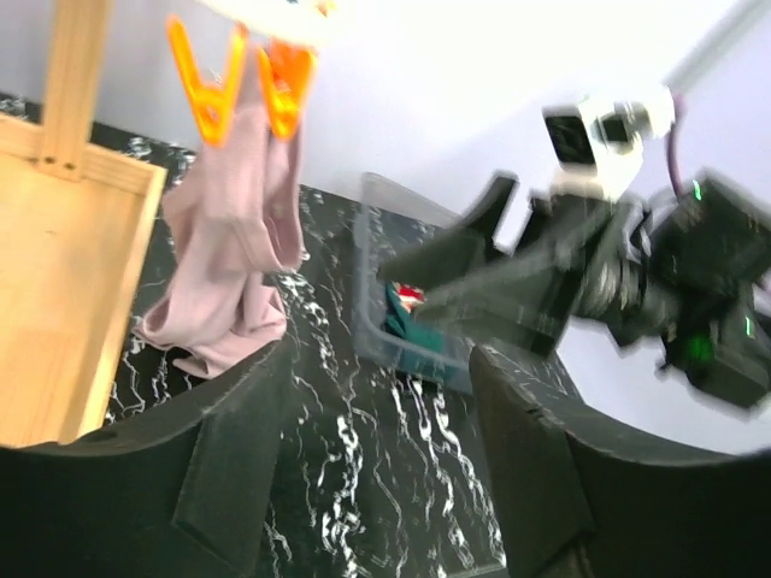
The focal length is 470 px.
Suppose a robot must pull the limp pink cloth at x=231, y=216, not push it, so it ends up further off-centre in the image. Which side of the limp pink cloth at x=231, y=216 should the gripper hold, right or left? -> Left.
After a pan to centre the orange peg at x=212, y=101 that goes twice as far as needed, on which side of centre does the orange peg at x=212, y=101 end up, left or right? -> Right.
